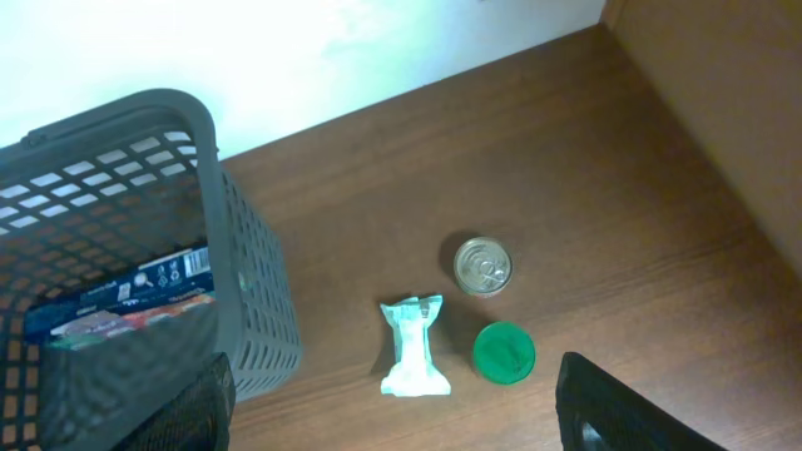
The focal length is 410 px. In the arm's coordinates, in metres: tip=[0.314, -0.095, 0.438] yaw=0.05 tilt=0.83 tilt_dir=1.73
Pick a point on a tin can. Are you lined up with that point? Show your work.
Tin can: pixel (483, 262)
Going straight down, the gripper lands at: (441, 390)
Error right in the image ≈ 0.059 m
Error up in the image ≈ 0.155 m
Image right, in the arm's axes = (cos(yaw), sin(yaw)) = (cos(0.05), sin(0.05)) = (0.999, 0.050)
Image up, in the arm's axes = (-sin(yaw), cos(yaw)) = (-0.050, 0.999)
Move = error right × image right + error up × image up = 0.059 × (0.999, 0.050) + 0.155 × (-0.050, 0.999) = (0.051, 0.158) m
Goal = tip + move = (0.314, -0.095) + (0.051, 0.158) = (0.365, 0.063) m
Length of the move = √(0.051² + 0.158²) = 0.166 m
Lined up (within 0.02 m)? 0.166 ≥ 0.02, so no
